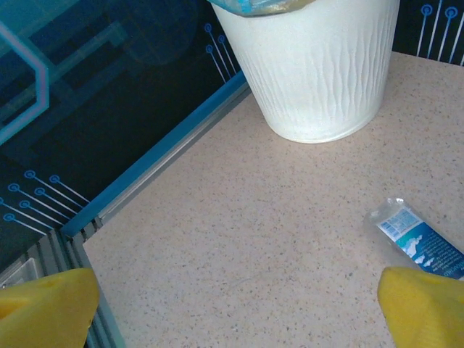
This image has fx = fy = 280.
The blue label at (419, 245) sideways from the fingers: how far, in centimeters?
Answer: Right: 19.9 centimeters
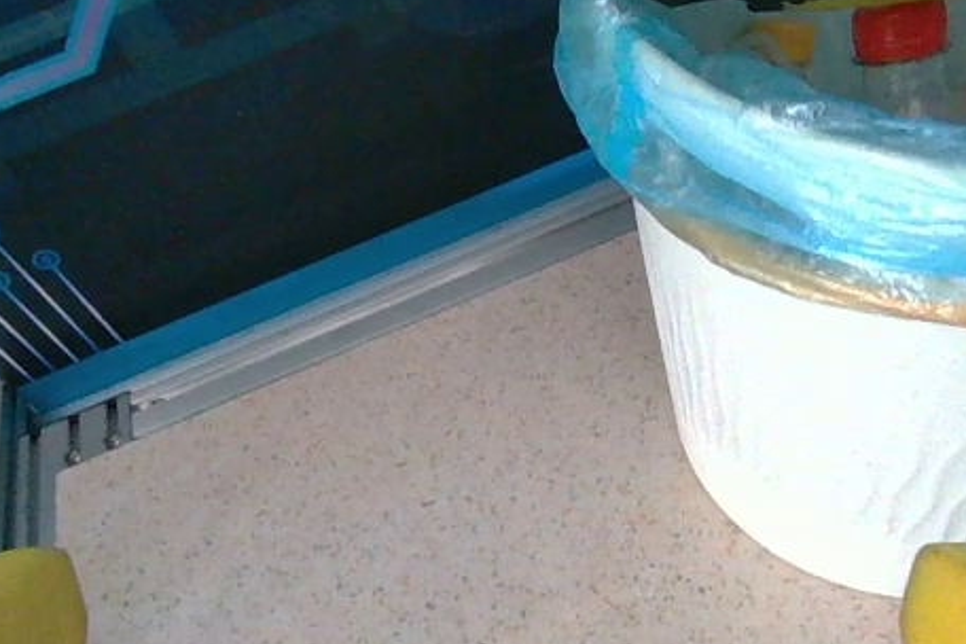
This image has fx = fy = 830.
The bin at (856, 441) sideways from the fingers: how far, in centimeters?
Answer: Right: 12.6 centimeters
